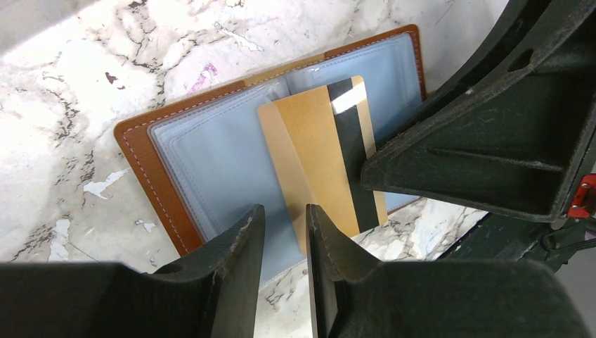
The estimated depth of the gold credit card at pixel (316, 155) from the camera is one hundred fifty-two millimetres.
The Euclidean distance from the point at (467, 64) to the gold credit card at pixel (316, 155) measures eighty-four millimetres.
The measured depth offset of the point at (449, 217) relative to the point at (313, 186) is seventy millimetres.
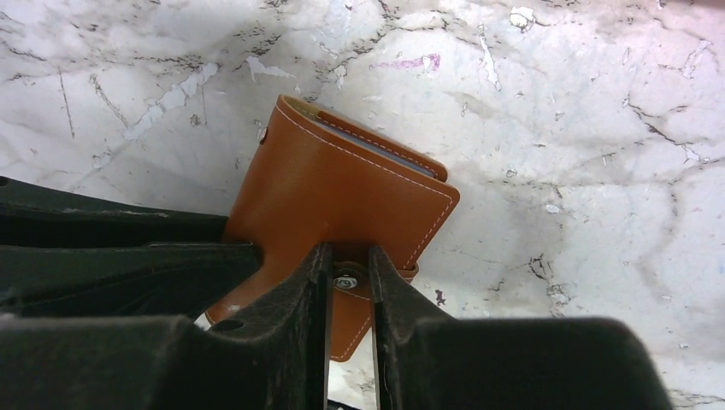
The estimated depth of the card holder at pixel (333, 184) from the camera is one hundred thirty-eight millimetres.
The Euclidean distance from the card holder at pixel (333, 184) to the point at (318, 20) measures sixty-two millimetres.
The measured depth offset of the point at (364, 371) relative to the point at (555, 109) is sixty-nine millimetres.
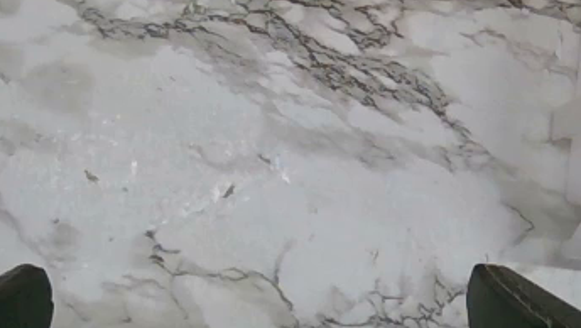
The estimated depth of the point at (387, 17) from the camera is three hundred thirteen millimetres.
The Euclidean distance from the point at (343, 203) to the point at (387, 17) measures eighty-two millimetres.
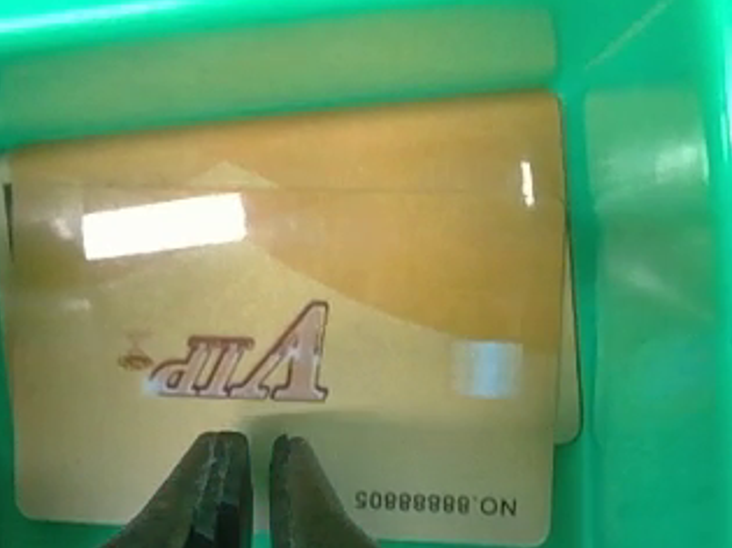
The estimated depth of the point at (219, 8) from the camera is eighty-seven millimetres.
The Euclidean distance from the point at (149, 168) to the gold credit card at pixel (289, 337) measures thirty-four millimetres.
